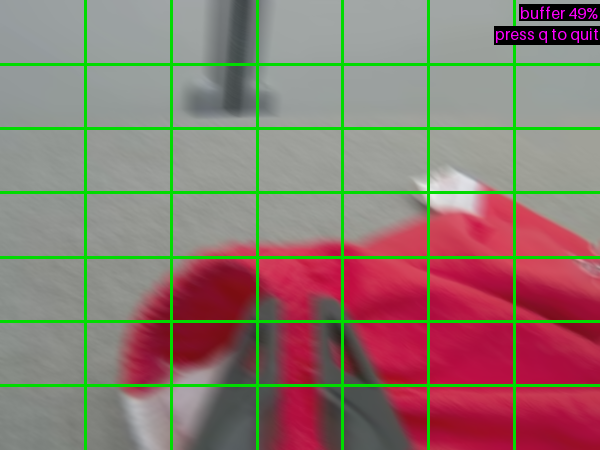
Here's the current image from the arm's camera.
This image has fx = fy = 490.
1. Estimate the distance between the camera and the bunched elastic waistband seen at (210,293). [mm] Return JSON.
{"result_mm": 117}
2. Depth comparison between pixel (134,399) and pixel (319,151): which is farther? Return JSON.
{"result": "pixel (319,151)"}
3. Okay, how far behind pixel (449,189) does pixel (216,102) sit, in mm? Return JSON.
{"result_mm": 397}
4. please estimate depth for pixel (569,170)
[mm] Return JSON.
{"result_mm": 315}
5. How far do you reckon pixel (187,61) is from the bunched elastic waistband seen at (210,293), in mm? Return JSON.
{"result_mm": 538}
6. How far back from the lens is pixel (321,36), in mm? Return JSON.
{"result_mm": 637}
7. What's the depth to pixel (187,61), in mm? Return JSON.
{"result_mm": 598}
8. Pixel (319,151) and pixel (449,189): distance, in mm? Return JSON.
{"result_mm": 82}
